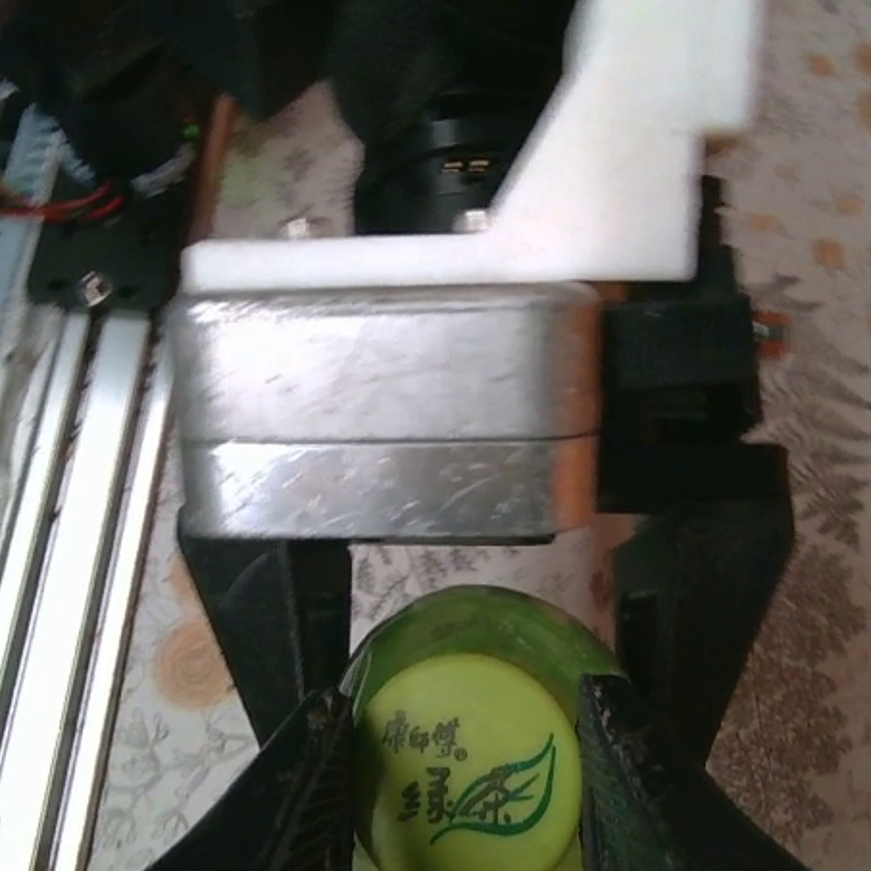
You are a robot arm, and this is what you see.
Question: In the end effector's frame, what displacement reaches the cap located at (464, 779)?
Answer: Right: 0 millimetres, down: 0 millimetres, back: 9 millimetres.

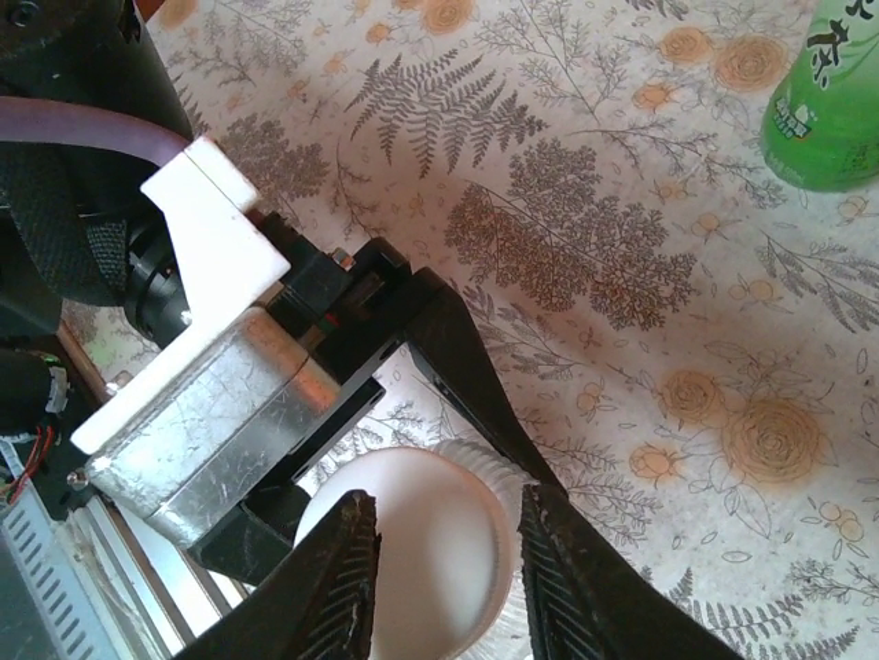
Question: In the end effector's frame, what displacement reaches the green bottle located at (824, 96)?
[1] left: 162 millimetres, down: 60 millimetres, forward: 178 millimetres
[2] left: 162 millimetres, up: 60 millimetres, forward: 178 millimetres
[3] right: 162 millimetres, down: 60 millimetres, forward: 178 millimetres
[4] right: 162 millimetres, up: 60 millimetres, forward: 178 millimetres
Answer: [4] right: 162 millimetres, up: 60 millimetres, forward: 178 millimetres

